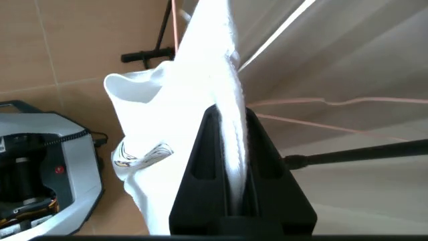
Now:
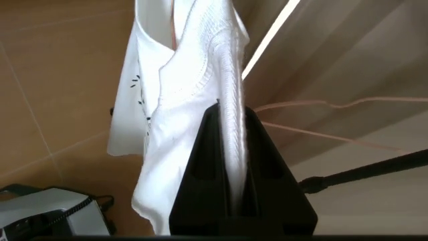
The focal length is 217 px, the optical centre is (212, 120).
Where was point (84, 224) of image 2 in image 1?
[76, 154]
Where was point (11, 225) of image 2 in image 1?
[10, 136]
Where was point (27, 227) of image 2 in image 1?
[24, 141]
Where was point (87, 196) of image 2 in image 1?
[83, 128]
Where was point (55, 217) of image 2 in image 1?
[51, 140]
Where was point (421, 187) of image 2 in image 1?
[396, 193]
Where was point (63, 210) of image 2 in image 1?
[59, 135]
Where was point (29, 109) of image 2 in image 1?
[43, 34]
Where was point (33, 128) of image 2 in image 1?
[44, 54]
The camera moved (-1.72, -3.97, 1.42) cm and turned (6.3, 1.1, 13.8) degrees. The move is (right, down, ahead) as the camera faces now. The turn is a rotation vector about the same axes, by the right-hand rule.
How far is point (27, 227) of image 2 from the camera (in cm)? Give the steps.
Match in image 1: (24, 141)
Lens distortion: small
Without the rotation = (24, 141) rotated by (-6.3, -1.1, -13.8) degrees = (25, 213)
Parallax in y = 213 - 227 = -14 px
Pixels from centre = 213 - 120 = 93 px
Depth = (focal length * move down - pixels from centre * move ahead) / parallax = (217 * (-3.97) - 93 * 1.42) / (-14) = (-861.49 - 132.06) / (-14) = -993.55 / (-14) = 71.0 cm
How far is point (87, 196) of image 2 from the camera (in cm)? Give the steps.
Match in image 1: (83, 128)
Lens distortion: small
Without the rotation = (83, 128) rotated by (-6.3, -1.1, -13.8) degrees = (84, 184)
Parallax in y = 184 - 196 = -12 px
Pixels from centre = 184 - 120 = 64 px
Depth = (focal length * move down - pixels from centre * move ahead) / parallax = (217 * (-3.97) - 64 * 1.42) / (-12) = (-861.49 - 90.88) / (-12) = -952.37 / (-12) = 79.4 cm
